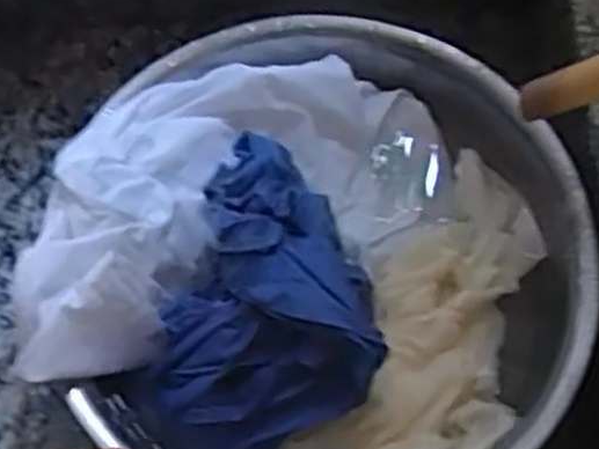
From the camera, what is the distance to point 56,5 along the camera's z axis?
29.99 inches

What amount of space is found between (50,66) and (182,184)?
0.239 m

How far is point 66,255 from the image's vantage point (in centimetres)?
55.6

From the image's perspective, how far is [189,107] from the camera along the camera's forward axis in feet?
2.088

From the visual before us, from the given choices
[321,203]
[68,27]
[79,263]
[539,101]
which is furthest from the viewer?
[68,27]

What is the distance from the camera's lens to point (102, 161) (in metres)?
0.594

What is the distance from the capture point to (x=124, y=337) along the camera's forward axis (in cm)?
57.7

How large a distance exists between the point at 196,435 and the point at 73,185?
0.179 meters

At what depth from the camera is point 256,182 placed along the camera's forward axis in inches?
23.06

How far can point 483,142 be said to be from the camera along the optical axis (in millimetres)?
671

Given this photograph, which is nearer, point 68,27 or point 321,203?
point 321,203

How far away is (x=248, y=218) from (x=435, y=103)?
192mm

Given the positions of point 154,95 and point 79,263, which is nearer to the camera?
point 79,263

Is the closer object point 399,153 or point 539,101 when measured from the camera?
point 539,101

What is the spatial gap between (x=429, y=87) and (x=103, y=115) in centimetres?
23.6

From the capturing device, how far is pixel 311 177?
0.658 m

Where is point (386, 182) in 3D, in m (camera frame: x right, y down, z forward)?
(0.064, -0.031, 0.667)

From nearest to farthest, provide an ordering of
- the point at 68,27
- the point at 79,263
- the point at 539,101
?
the point at 539,101, the point at 79,263, the point at 68,27

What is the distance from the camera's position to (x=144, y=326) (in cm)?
58.8

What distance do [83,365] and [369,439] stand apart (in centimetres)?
18.8

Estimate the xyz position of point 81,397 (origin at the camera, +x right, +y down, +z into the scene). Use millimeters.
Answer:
(-134, 107, 559)

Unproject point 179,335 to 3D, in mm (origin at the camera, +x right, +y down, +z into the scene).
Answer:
(-80, 74, 604)

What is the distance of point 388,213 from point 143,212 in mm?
179
